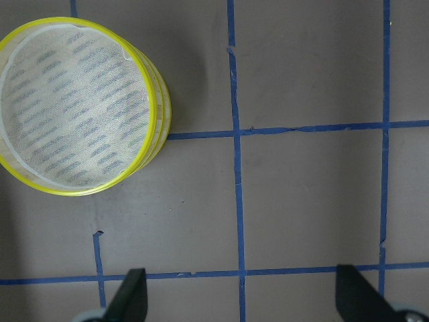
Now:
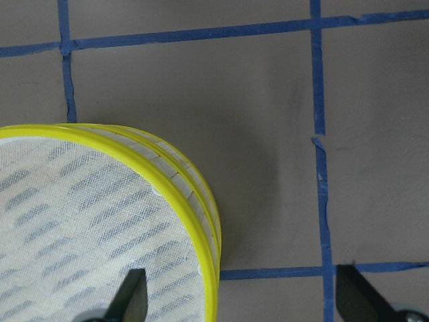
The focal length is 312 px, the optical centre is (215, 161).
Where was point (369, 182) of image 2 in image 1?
[262, 76]
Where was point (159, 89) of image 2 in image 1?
[132, 15]
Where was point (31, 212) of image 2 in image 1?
[56, 74]
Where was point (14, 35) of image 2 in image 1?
out of view
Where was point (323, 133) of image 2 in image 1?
[233, 45]
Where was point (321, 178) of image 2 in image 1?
[232, 74]
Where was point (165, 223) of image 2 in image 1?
[132, 80]
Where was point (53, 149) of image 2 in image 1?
[69, 37]
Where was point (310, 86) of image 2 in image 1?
[226, 15]
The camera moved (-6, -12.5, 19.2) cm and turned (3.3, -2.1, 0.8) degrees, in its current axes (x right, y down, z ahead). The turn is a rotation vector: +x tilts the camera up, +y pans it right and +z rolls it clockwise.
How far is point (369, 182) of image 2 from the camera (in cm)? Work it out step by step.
In image 1: (262, 76)
Lens distortion: small
Without the rotation = (262, 76) rotated by (-3.3, 2.1, -0.8) degrees = (272, 94)
Disparity in x = 272 − 369 = -97 px
Pixels from centre = 272 − 215 = 57 px
Depth = (focal length × move right − pixels from centre × move ahead) / disparity = (312 × (-6) − 57 × 19.2) / (-97) = (-1872 − 1094.4) / (-97) = -2966.4 / (-97) = 30.6 cm
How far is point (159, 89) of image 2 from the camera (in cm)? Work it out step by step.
In image 1: (132, 15)
Lens distortion: small
Without the rotation = (132, 15) rotated by (-3.3, 2.1, -0.8) degrees = (144, 39)
Disparity in y = 39 − 89 = -50 px
Pixels from centre = 39 − 161 = -122 px
Depth = (focal length × move down − pixels from centre × move ahead) / disparity = (312 × (-12.5) − (-122) × 19.2) / (-50) = (-3900 − (-2342.4)) / (-50) = -1557.6 / (-50) = 31.2 cm
